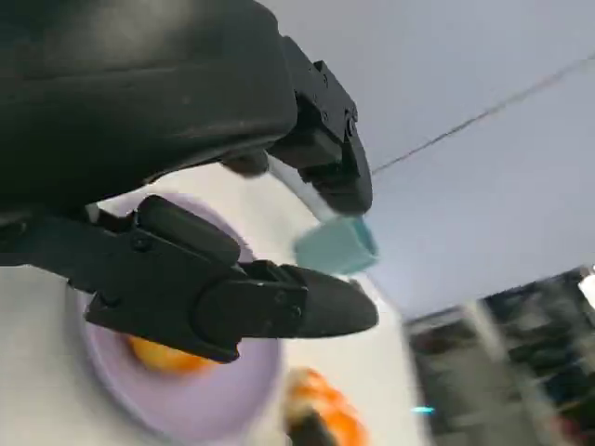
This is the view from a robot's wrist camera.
As seen in the photo, which lies farther from the camera: the spot at x=404, y=189 or the plate at x=210, y=400? Return JSON. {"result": "spot at x=404, y=189"}
Measure the straight-line distance from the plate at x=210, y=400 to the spot at x=15, y=378. (Unit: centimeters) Return JSON. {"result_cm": 13.4}
Which is the more distant of the spot at x=319, y=385 and the spot at x=440, y=327? Return JSON. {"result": "spot at x=440, y=327"}
Is the spot at x=441, y=386 less than 100 cm out from the lens? Return JSON. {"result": false}
what depth is the spot at x=15, y=378 at
(Unit: centimeters) Return JSON. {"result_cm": 19.9}
